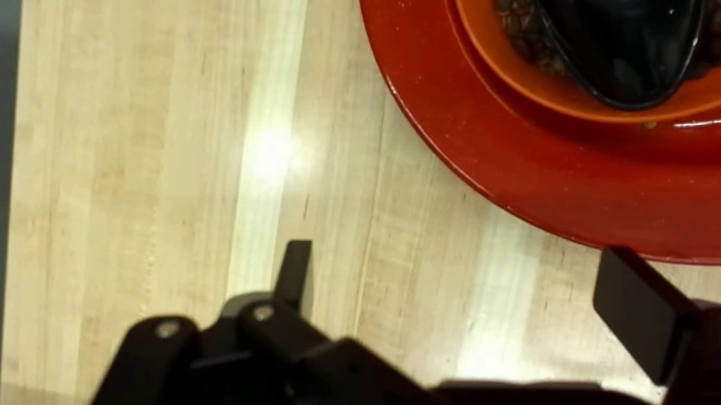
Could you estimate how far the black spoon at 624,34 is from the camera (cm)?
roughly 17.6cm
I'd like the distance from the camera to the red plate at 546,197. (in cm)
roughly 20.4cm
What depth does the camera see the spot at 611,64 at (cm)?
roughly 17.7cm
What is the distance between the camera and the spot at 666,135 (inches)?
roughly 8.0in
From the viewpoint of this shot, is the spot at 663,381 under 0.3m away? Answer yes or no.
yes
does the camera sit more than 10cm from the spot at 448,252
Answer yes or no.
yes
